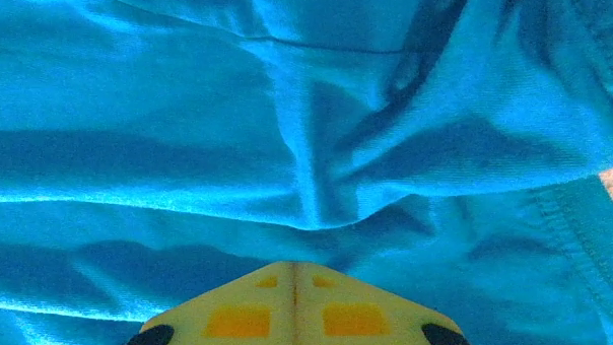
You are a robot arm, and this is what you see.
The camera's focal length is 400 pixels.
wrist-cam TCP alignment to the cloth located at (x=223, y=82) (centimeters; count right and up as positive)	[-2.3, 3.0]
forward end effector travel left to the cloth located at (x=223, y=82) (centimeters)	5.5
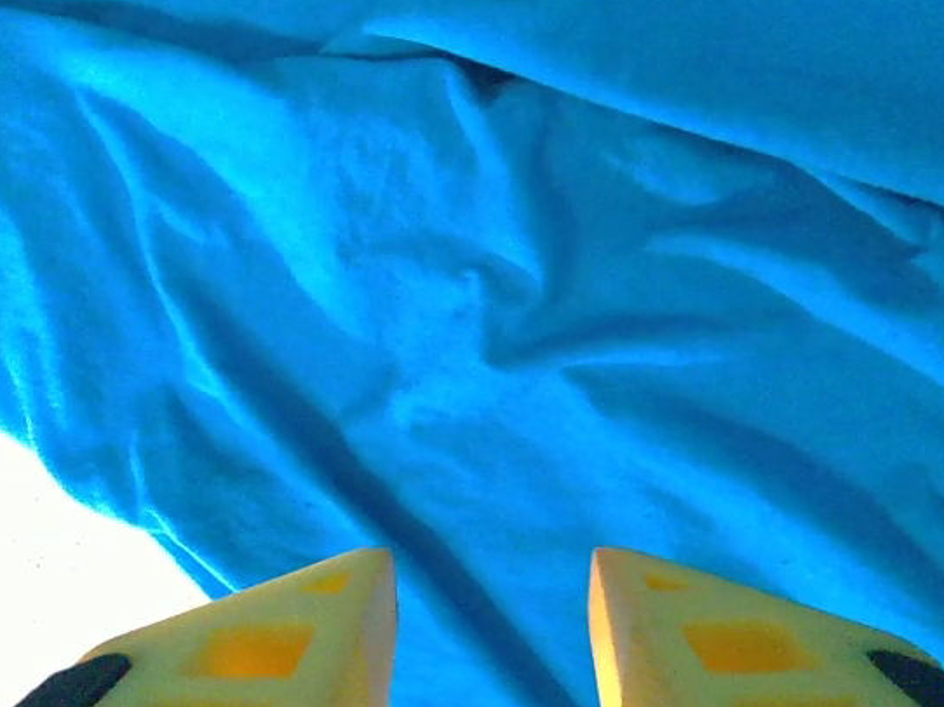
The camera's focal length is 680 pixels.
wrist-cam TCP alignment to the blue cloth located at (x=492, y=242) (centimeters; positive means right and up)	[0.1, 0.6]
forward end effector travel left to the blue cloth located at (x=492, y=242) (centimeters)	12.3
